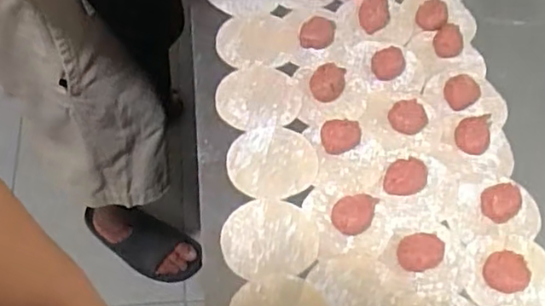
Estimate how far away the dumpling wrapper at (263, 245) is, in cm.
57.4
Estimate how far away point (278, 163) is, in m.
0.622
